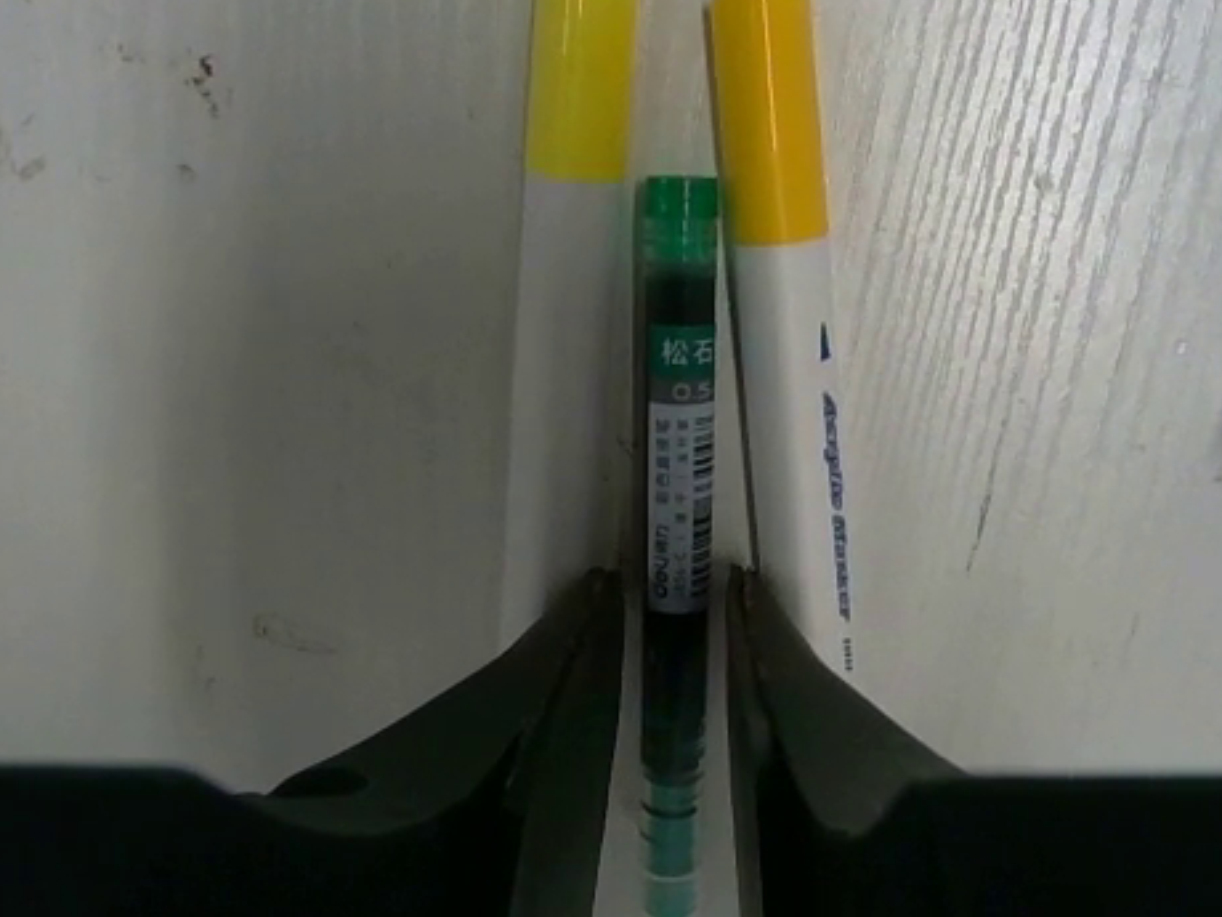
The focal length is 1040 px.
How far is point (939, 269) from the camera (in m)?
0.14
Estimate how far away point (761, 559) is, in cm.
14.7
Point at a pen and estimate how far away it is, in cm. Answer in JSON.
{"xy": [758, 22], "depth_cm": 12.6}
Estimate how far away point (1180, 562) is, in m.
0.15
